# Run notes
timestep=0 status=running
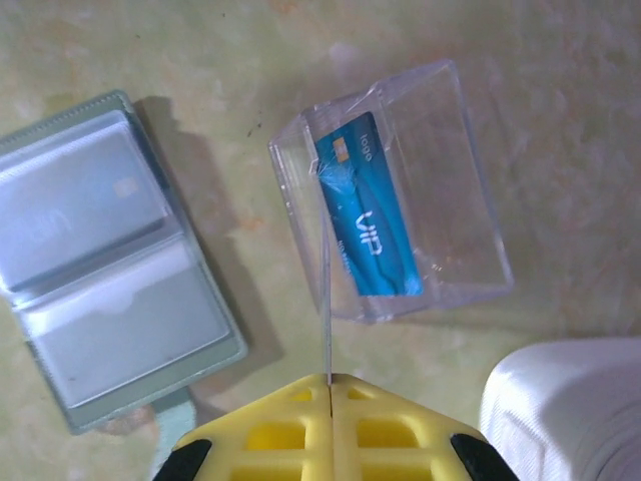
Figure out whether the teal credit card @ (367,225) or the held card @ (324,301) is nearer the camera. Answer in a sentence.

The nearer to the camera, of the held card @ (324,301) and the teal credit card @ (367,225), is the teal credit card.

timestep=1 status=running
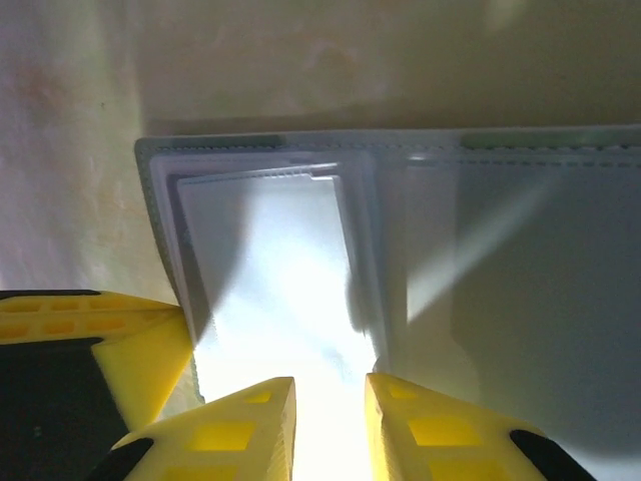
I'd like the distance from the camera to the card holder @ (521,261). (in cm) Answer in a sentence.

Looking through the camera, the card holder @ (521,261) is about 7.4 cm away.

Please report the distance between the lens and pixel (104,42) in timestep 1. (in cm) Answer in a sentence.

Measured from the camera, pixel (104,42) in timestep 1 is 12.8 cm away.

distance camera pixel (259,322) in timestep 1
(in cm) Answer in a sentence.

The photo places pixel (259,322) in timestep 1 at a depth of 12.0 cm.

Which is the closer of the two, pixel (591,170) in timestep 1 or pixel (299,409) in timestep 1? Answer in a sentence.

Of pixel (591,170) in timestep 1 and pixel (299,409) in timestep 1, the shallower in depth is pixel (591,170) in timestep 1.

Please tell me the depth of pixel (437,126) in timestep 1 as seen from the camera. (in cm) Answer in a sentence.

Seen from the camera, pixel (437,126) in timestep 1 lies at a depth of 7.5 cm.

